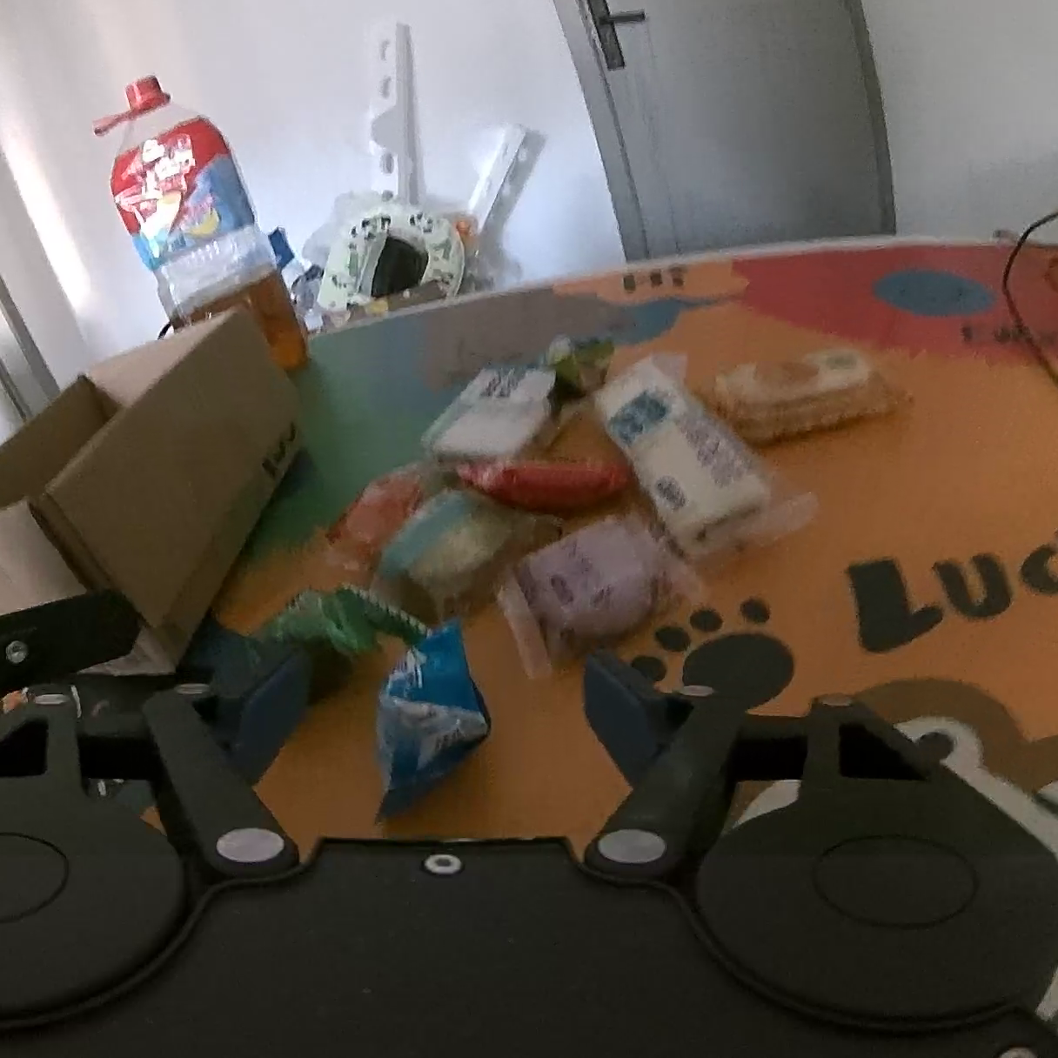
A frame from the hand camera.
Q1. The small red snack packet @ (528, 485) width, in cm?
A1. 2.1 cm

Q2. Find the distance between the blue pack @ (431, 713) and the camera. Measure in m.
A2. 0.134 m

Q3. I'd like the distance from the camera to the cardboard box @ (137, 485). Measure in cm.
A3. 25.1 cm

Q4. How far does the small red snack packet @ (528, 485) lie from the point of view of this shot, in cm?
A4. 25.8 cm

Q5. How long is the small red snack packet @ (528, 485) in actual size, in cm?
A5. 6.5 cm

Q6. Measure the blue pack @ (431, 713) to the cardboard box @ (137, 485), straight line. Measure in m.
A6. 0.180 m

